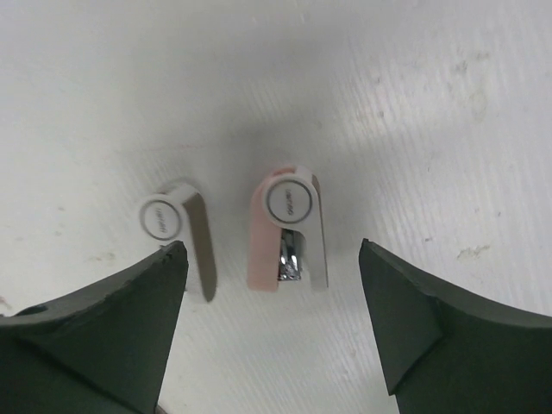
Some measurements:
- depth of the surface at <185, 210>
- 160 mm.
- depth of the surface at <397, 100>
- 161 mm.
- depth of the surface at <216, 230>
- 190 mm.
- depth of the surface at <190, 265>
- 168 mm.
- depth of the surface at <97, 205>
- 193 mm.
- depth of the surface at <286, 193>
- 149 mm.
